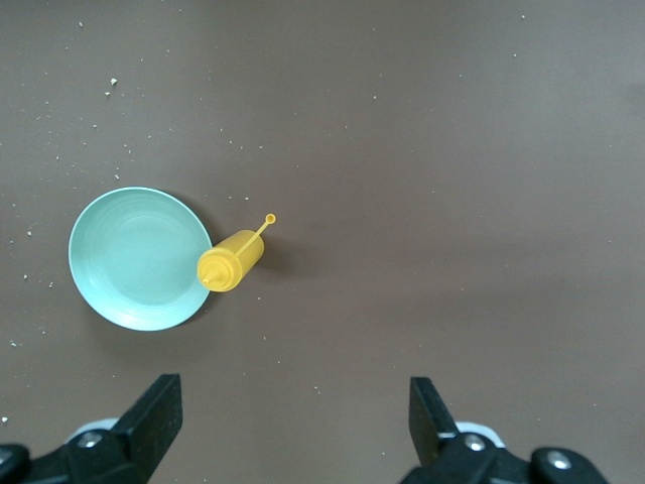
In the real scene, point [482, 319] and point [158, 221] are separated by 47.5 cm, point to point.
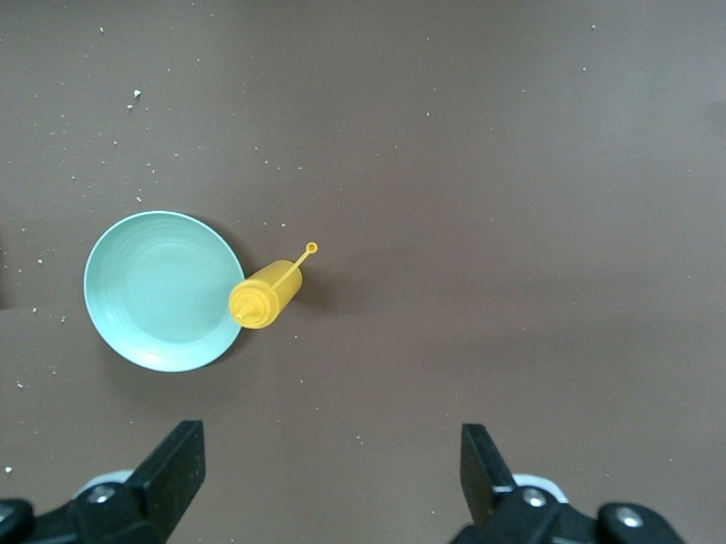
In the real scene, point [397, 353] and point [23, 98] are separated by 54.5 cm, point to point.
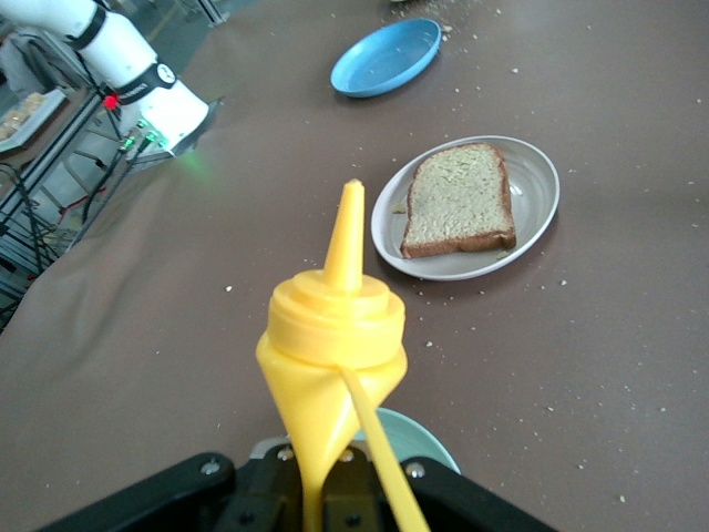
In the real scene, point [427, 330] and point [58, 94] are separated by 193.6 cm, point to point.
